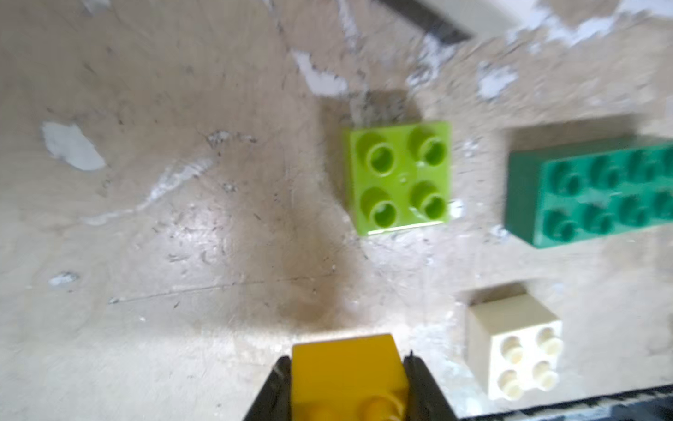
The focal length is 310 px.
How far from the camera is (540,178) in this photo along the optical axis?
0.105m

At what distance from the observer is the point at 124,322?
11.8 cm

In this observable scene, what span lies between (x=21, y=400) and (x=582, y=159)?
0.718ft

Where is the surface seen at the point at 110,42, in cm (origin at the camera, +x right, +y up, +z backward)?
(-6.5, 4.6, -9.1)

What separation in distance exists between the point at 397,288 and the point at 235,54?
0.101 meters

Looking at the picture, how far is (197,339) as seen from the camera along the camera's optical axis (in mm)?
125

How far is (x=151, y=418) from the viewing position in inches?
5.22

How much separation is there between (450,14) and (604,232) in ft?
0.307

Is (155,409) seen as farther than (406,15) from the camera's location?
Yes

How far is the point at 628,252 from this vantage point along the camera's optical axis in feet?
0.477

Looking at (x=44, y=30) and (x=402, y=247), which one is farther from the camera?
(x=402, y=247)

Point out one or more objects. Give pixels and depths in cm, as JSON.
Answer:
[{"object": "yellow square lego brick", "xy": [347, 373], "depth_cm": 8.5}]

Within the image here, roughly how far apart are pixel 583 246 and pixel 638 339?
3.06 inches

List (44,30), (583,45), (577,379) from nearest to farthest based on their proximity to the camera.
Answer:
(44,30) → (583,45) → (577,379)

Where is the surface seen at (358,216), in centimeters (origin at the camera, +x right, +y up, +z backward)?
(0.7, -0.2, -9.6)

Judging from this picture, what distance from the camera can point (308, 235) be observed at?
0.118m

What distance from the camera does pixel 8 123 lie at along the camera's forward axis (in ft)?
0.309

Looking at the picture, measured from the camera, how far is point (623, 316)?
0.519 feet
